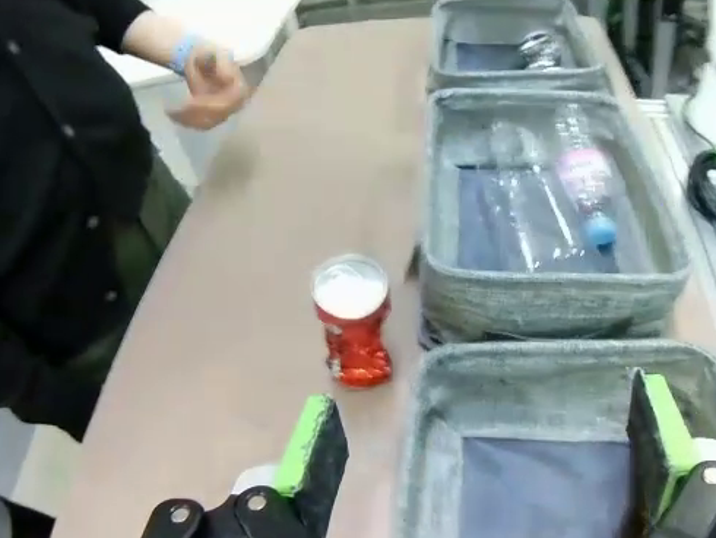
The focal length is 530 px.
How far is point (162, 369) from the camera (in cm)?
48.4
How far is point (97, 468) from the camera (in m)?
0.41
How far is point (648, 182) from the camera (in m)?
0.47
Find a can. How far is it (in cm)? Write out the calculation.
Pixel: (351, 282)
Edge pixels: (322, 321), (384, 320)
Size in pixels = sqrt((384 - 322)**2 + (321 - 320)**2) = 62 px
Real size ~ 4.4 cm
Depth = focal length * real size / size in pixels = 530 * 4.4 / 62 = 37.6 cm
